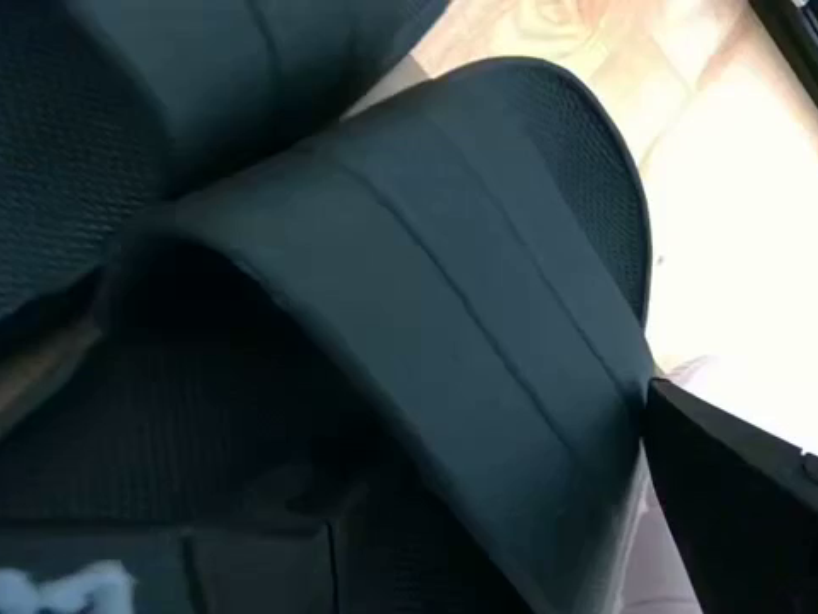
My fingers vs the black strap @ (440, 292): how far apart, left to right, in mm? Roughly is fine.
left 16 millimetres
Work out how far the black strap @ (440, 292) is from the camera's viewpoint.
1) 57 millimetres 2) 40 millimetres 3) 118 millimetres 4) 82 millimetres
4
